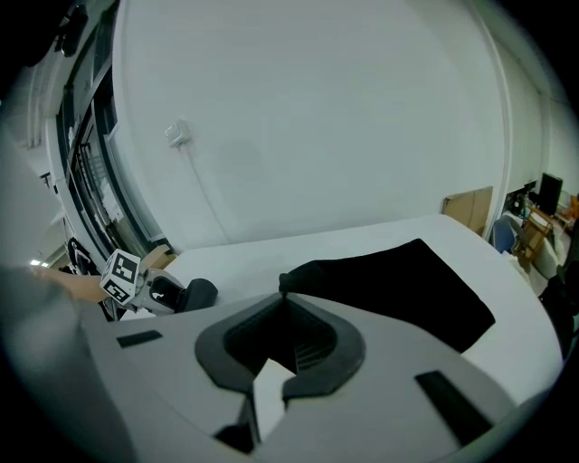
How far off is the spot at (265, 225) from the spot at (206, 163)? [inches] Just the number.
13.3
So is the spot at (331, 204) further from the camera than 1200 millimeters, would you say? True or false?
false
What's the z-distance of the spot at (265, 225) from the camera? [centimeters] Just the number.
55.6
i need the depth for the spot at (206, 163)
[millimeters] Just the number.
448
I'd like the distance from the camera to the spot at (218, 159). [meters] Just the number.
0.440
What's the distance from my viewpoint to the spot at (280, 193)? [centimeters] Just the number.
48.8
